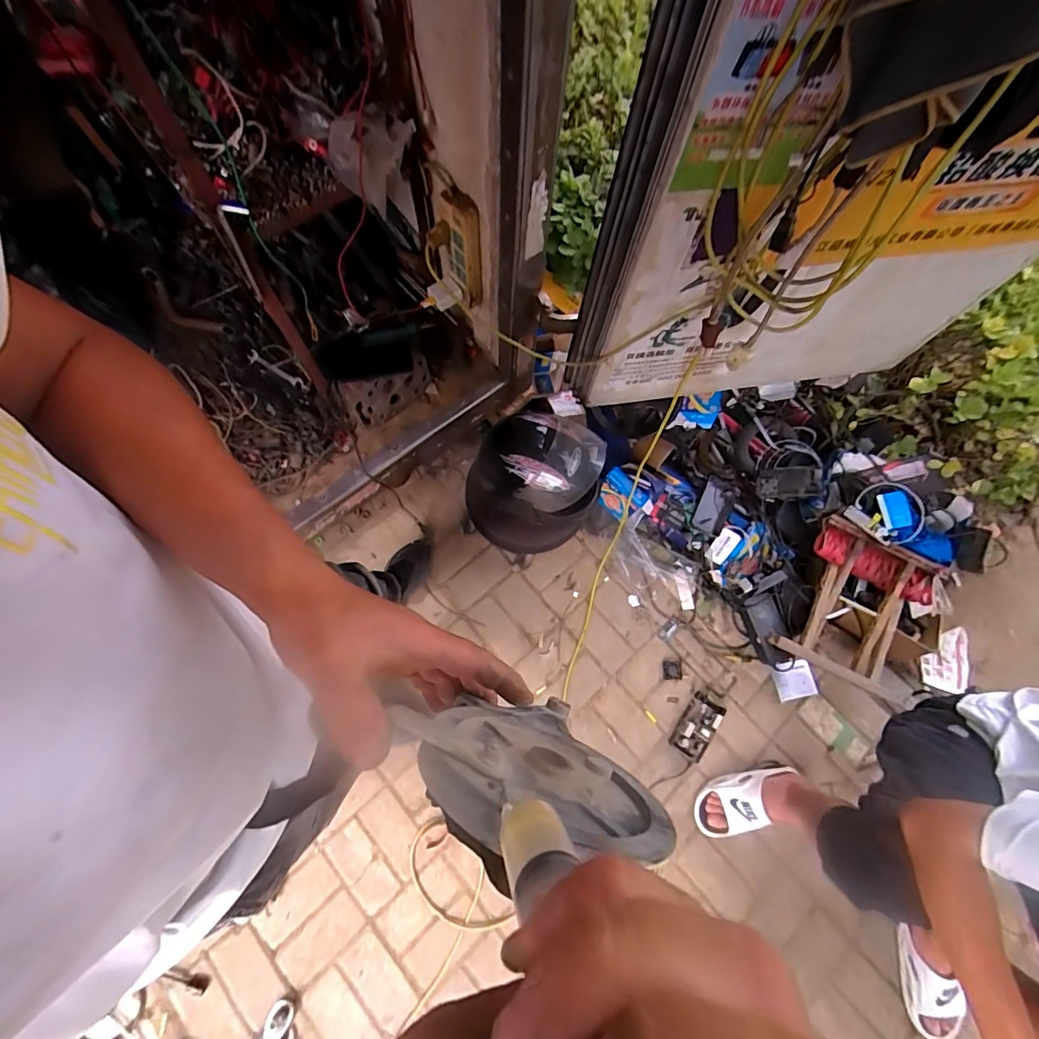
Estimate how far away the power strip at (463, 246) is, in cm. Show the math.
Edge pixels: (459, 189), (468, 306)
Real size ≈ 24.0 cm
Size in the image = sqrt((468 - 459)^2 + (306 - 189)^2) = 117 px
Focal length ≈ 470 px
Distance from the camera = focal length * real size / size in the image = 470 * 24.0 / 117 = 96.4 cm
